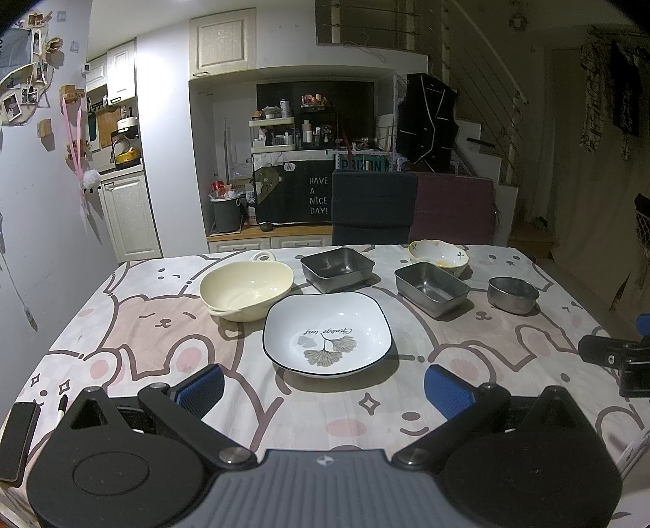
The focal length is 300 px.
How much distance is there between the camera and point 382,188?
1.301 meters

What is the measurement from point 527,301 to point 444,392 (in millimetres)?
534

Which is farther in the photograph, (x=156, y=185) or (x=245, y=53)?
(x=156, y=185)

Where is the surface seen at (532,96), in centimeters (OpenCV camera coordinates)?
(196.3, -189.8, 187.7)

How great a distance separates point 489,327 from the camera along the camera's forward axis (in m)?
0.512

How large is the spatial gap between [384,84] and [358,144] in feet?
1.827

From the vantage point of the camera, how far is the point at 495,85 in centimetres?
169.5

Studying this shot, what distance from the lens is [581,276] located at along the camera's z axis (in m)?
2.158

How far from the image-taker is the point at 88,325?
51.9cm

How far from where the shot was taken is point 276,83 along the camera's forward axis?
201.4cm

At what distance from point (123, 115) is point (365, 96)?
7.070 ft

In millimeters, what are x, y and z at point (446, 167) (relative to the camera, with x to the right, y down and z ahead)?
(932, -990, 2043)

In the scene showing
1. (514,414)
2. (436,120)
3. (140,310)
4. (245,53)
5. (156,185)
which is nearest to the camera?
(514,414)

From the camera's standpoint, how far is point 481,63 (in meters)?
1.595

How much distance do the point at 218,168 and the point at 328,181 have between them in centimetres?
101.5

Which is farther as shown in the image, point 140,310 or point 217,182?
point 217,182

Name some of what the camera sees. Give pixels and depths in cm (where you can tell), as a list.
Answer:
- black phone (18,439)
- round steel bowl (513,295)
- white square plate (327,334): 51.4 cm
- flowered ceramic bowl (439,252): 73.8 cm
- pen (62,406)

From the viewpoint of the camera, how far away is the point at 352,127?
2250mm
